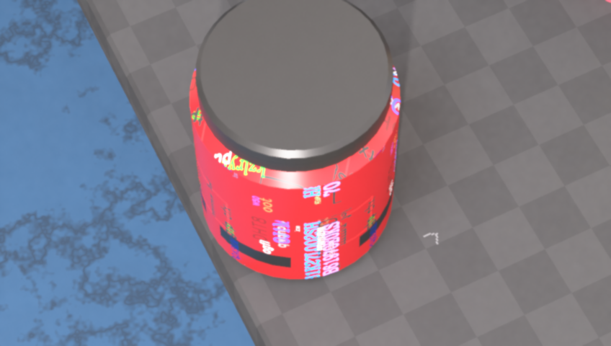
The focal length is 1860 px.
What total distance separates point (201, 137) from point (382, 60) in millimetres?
74

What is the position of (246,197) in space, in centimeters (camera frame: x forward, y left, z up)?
(70.7, 2.2, -0.9)

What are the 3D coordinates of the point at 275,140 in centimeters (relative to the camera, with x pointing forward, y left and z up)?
(67.8, 1.1, 1.2)

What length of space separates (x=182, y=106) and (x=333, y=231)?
11.3 centimetres

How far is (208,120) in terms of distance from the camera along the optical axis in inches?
27.11

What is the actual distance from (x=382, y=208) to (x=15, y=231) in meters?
0.884

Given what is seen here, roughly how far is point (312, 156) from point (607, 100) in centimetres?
18.5

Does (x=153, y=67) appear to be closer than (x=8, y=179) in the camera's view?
Yes

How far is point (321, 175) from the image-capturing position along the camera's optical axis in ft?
2.265

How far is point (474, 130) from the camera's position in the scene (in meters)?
0.801

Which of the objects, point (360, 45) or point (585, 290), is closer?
point (360, 45)

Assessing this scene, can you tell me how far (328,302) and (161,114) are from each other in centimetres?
11.4

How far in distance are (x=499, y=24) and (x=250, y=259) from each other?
16.4 centimetres

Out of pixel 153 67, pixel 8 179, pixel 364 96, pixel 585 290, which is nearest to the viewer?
pixel 364 96

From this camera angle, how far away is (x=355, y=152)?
689 mm

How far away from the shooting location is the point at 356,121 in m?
0.681

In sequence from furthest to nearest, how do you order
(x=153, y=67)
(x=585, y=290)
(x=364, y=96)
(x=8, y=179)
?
(x=8, y=179)
(x=153, y=67)
(x=585, y=290)
(x=364, y=96)

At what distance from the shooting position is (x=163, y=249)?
5.187 feet

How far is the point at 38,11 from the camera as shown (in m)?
1.694

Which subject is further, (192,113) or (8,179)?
(8,179)

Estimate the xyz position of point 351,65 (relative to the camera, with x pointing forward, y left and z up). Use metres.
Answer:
(0.692, -0.017, 0.040)

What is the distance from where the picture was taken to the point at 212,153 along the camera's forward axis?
0.698m

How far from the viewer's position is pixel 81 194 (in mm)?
1606
